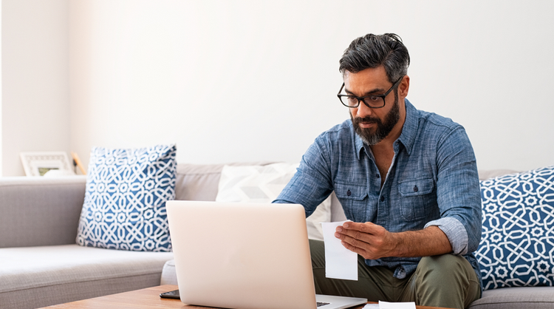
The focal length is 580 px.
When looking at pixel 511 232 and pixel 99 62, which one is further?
pixel 99 62

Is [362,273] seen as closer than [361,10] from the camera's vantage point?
Yes

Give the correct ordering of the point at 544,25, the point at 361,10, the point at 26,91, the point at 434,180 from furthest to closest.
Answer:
the point at 26,91, the point at 361,10, the point at 544,25, the point at 434,180

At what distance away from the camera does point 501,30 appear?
228 cm

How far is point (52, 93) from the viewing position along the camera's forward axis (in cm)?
359

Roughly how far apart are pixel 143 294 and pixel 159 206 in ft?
3.65

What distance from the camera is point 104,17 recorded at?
3512 mm

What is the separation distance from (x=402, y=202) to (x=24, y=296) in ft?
3.89

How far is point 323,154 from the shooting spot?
176 centimetres

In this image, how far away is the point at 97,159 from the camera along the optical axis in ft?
8.79

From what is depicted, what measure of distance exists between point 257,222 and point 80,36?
2.91 meters

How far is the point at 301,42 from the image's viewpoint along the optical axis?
9.18 ft

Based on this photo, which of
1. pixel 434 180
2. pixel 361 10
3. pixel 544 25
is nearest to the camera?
pixel 434 180

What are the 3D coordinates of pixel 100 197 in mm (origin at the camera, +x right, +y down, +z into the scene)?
(-771, 186, 2559)

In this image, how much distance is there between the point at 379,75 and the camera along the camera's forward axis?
159 centimetres

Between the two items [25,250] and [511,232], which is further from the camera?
[25,250]

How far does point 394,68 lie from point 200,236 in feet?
2.44

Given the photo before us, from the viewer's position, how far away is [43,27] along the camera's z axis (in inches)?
139

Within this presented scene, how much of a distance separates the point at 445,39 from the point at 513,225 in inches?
35.8

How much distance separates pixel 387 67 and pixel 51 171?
2135 mm

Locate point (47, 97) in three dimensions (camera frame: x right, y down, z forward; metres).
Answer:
(-1.40, -0.34, 3.56)

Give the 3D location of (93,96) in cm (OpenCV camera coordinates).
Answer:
(-112, -35, 357)

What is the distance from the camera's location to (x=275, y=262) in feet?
3.74
